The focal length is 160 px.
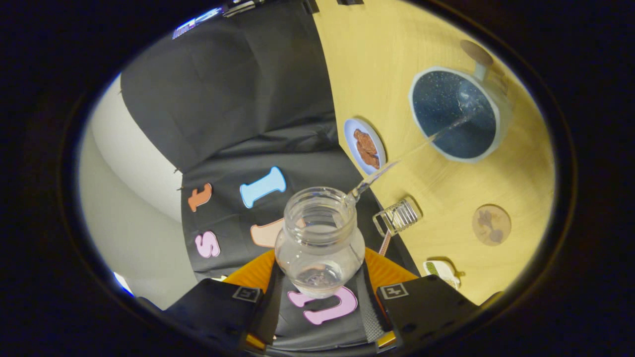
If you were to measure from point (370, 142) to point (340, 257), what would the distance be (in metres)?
0.41

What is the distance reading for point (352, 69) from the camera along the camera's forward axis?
33.2cm

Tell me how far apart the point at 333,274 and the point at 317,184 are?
0.75 m

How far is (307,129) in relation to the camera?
3.524 ft

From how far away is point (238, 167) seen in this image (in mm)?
1051

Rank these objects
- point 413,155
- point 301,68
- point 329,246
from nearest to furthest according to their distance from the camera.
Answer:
1. point 329,246
2. point 413,155
3. point 301,68

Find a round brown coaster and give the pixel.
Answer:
(491, 225)

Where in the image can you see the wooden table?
(376, 59)

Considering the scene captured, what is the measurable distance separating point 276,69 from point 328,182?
82.9 cm

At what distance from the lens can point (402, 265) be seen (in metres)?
0.57

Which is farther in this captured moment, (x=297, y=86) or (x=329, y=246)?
(x=297, y=86)

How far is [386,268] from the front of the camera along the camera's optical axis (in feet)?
0.31

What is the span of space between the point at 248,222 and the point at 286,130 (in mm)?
764

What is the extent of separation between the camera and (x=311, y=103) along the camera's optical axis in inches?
39.65

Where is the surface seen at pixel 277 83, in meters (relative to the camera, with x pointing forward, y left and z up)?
(0.784, 0.273, 0.715)

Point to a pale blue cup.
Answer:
(455, 113)

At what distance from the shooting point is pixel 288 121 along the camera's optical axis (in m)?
1.10

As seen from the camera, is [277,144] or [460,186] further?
[277,144]

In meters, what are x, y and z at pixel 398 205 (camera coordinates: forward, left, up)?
(0.357, -0.183, -0.056)

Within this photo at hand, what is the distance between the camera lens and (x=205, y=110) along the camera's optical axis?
0.77 metres
